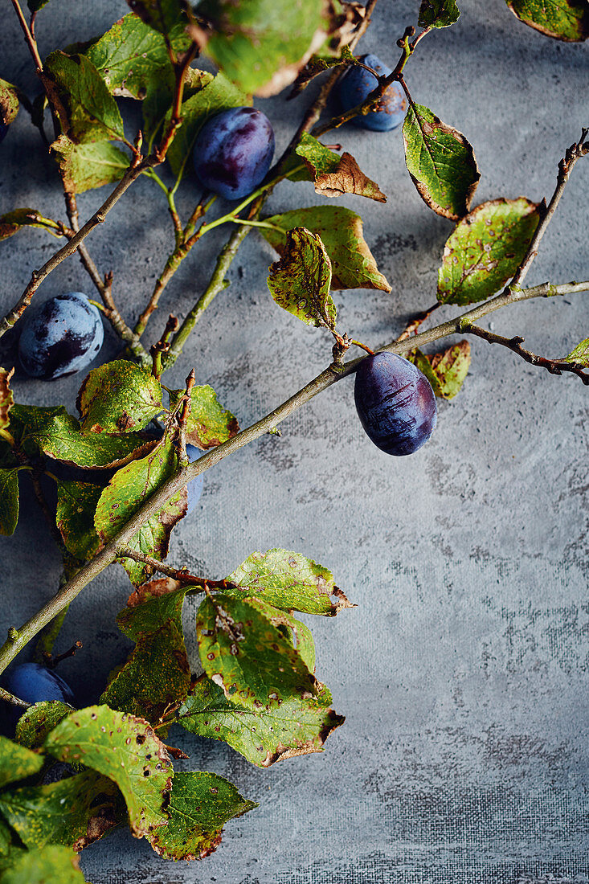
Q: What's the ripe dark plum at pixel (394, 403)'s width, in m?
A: Looks like 0.028 meters.
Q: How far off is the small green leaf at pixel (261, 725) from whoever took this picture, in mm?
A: Depth: 342 millimeters.
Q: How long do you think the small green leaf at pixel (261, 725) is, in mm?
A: About 61 millimeters, I think.
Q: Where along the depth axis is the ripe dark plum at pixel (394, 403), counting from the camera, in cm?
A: Roughly 33.4 centimeters.
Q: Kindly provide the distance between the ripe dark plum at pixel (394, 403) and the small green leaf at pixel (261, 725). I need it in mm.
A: It's about 129 millimeters.
